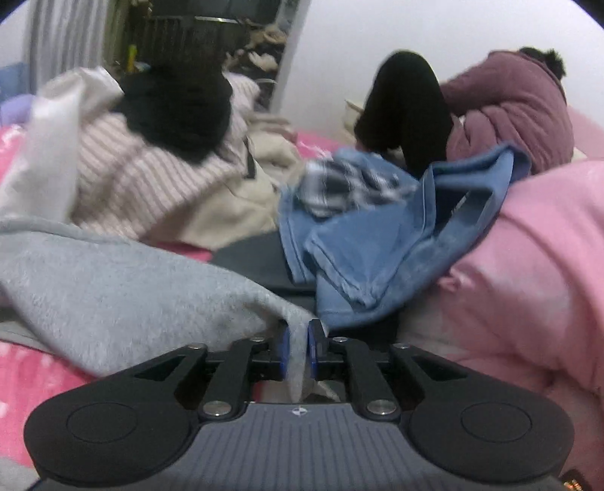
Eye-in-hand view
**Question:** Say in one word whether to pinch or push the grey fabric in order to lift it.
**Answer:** Pinch

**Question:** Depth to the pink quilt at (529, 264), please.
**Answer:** 133 millimetres

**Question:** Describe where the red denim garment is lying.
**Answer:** The denim garment is blue, not red, and it lies on the pile of clothes near the middle.

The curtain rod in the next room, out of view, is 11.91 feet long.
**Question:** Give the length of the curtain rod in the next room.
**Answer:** The curtain rod in the next room is 11.91 feet long.

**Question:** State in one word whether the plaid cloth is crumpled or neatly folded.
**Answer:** Crumpled

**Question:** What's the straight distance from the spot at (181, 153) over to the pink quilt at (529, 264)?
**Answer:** 337 millimetres

